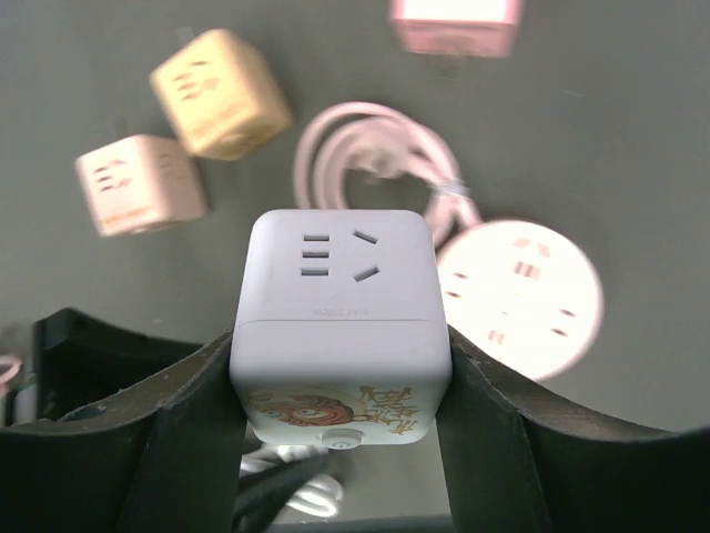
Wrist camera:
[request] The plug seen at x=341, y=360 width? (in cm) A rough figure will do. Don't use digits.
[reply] six centimetres
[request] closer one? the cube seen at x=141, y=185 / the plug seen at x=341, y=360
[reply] the plug
